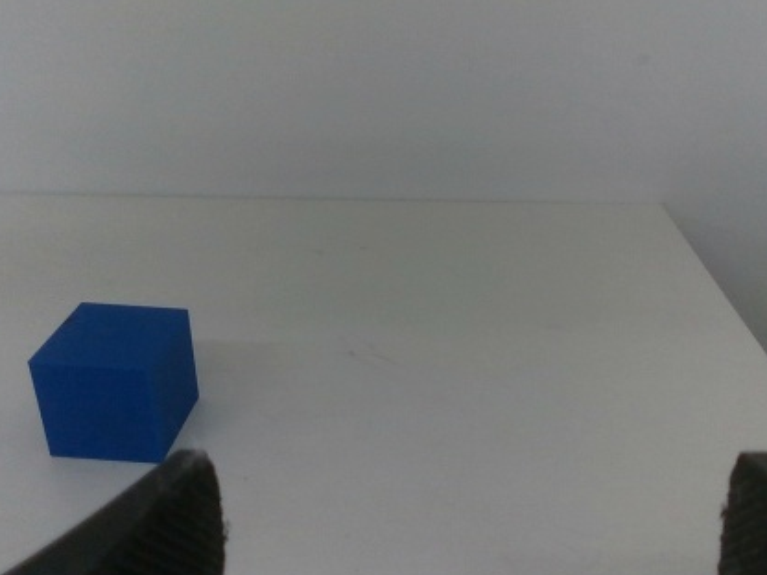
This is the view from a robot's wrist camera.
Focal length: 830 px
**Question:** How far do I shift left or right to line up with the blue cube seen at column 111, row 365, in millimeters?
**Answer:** left 140 millimeters

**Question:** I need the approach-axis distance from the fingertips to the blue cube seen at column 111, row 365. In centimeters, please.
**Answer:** about 21 centimeters

